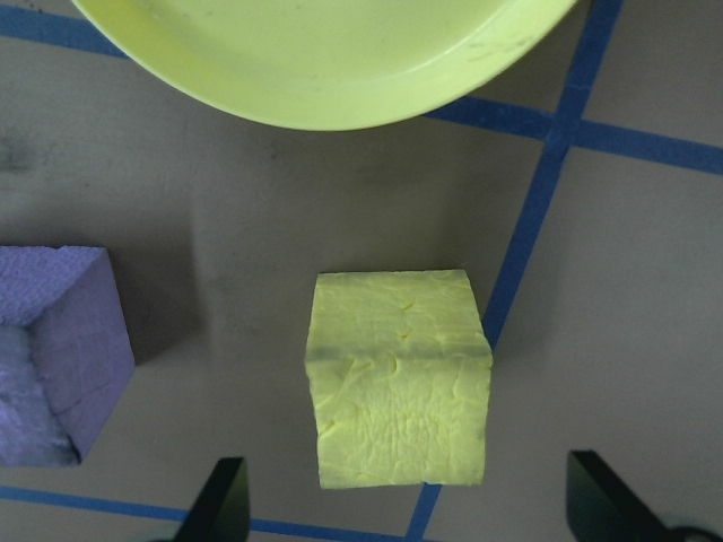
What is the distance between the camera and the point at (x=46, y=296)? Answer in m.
Roughly 0.178 meters.
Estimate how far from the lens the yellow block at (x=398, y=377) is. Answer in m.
I'd say 0.169 meters.
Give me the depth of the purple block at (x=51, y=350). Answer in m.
The purple block at (x=51, y=350) sits about 0.175 meters away.
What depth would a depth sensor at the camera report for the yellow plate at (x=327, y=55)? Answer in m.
0.176 meters or so.
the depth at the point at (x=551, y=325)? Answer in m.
I'd estimate 0.231 meters.
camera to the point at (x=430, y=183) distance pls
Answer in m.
The camera is 0.201 meters from the point at (x=430, y=183).
